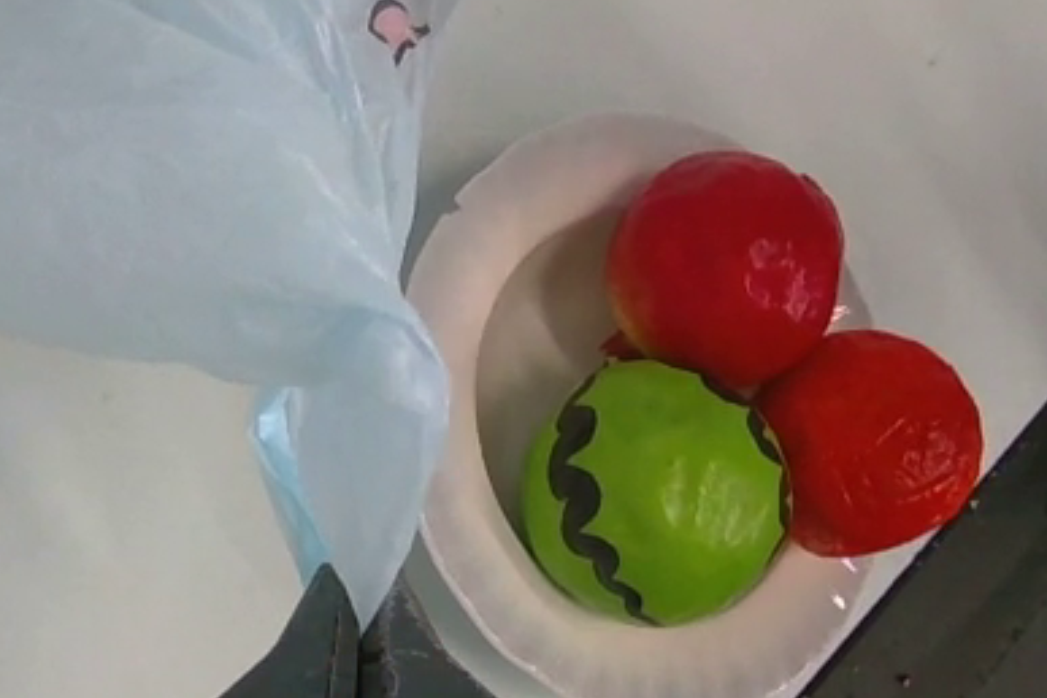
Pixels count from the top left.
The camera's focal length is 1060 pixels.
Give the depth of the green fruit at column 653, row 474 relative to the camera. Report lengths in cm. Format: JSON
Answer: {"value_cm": 30.3}
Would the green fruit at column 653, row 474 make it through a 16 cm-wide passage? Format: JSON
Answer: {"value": true}
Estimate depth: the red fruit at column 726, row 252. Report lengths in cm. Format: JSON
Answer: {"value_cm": 32.5}
